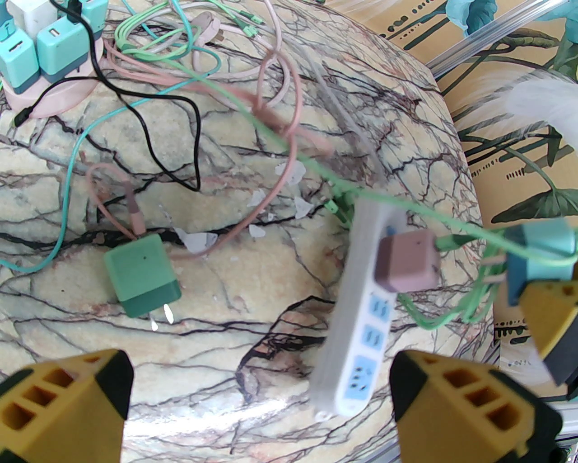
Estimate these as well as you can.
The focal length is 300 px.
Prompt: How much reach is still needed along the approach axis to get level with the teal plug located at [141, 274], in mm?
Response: Roughly 82 millimeters.

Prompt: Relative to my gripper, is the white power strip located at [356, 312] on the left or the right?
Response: Right, no doubt.

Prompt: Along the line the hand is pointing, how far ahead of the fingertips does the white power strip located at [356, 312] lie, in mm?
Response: 83 millimeters along the approach axis.

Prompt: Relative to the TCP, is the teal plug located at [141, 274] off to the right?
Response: no

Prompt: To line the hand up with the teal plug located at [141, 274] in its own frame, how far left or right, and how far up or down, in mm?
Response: It's 66 millimeters to the left and 24 millimeters down.

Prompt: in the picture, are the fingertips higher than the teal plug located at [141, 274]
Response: No.

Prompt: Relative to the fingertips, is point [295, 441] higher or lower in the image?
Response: Point [295, 441] is lower in the image.

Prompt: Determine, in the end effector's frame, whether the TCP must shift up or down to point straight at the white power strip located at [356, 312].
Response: Move down.

